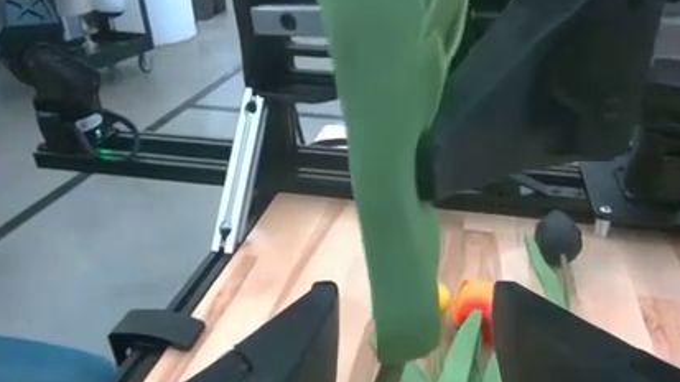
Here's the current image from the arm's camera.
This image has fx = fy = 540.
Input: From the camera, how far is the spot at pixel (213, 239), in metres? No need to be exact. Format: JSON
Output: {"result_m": 0.46}
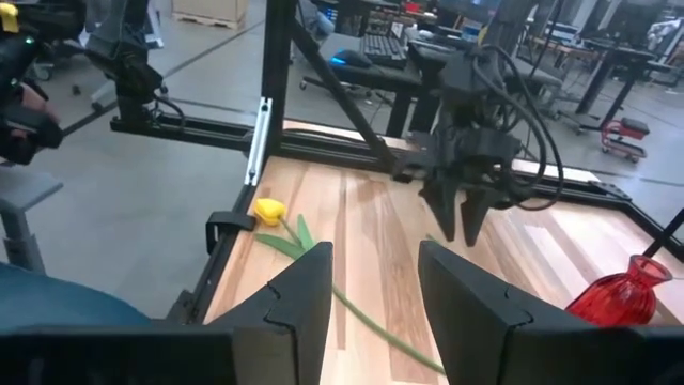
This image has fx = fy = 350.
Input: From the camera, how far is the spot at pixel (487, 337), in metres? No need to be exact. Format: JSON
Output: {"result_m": 0.07}
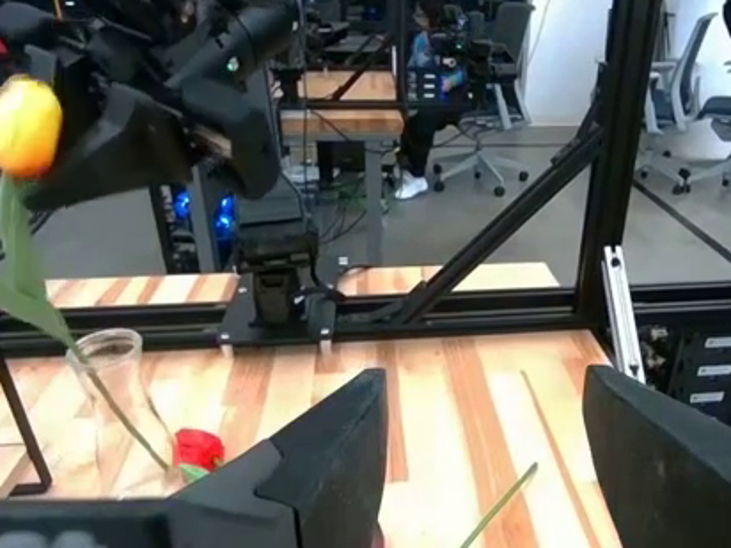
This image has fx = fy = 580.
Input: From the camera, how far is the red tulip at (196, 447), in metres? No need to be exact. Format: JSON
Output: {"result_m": 0.48}
